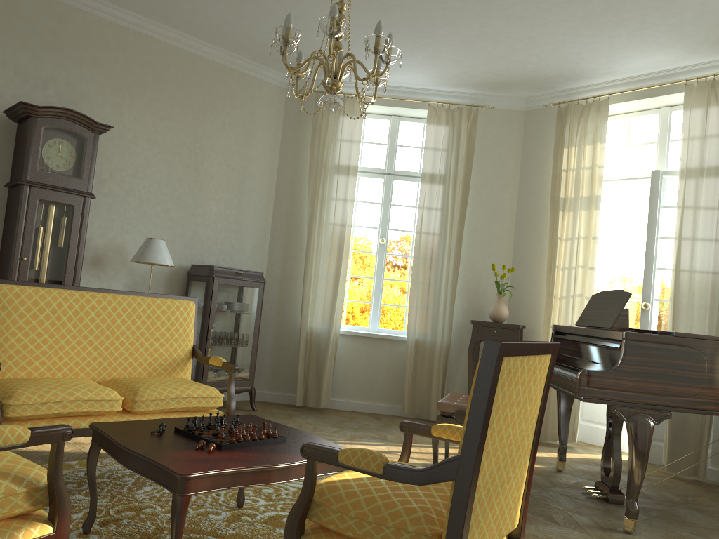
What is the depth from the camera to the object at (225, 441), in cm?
283.2
